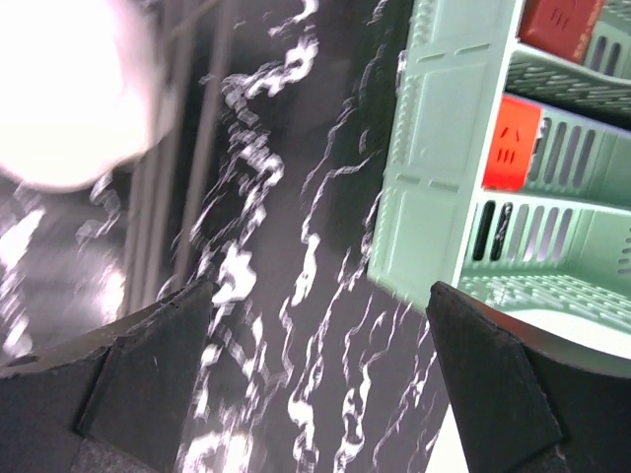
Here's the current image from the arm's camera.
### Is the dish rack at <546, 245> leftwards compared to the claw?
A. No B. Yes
A.

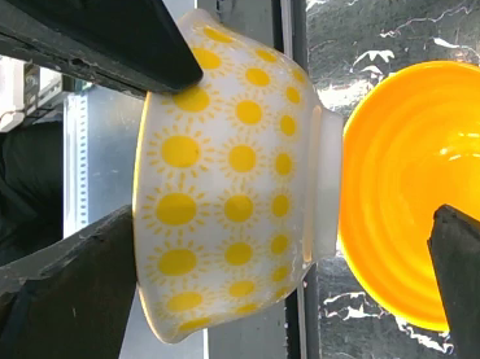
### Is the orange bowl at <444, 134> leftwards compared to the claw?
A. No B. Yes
A.

